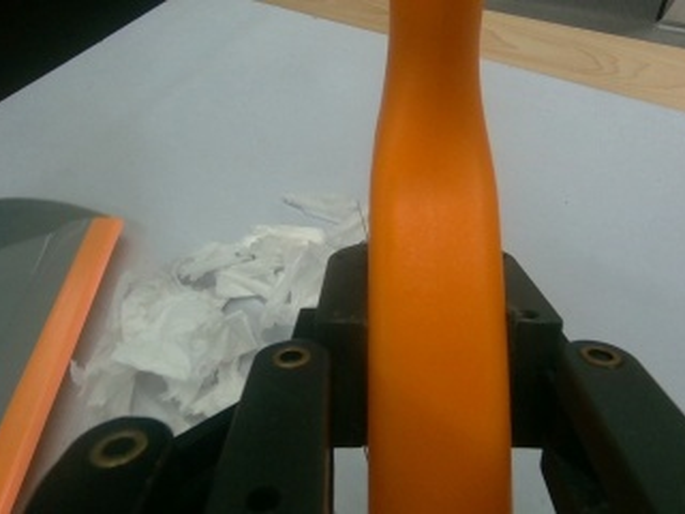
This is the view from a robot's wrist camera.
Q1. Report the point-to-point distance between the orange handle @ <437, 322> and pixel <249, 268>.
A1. 18.9 cm

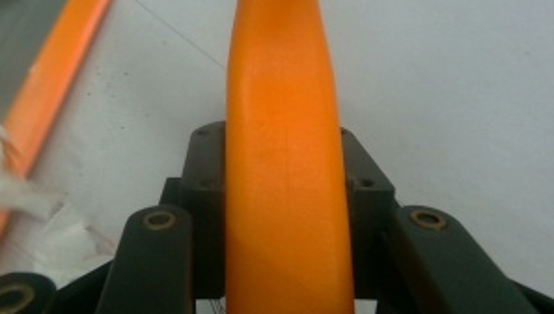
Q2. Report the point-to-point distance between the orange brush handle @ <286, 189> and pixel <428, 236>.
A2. 2.5 cm

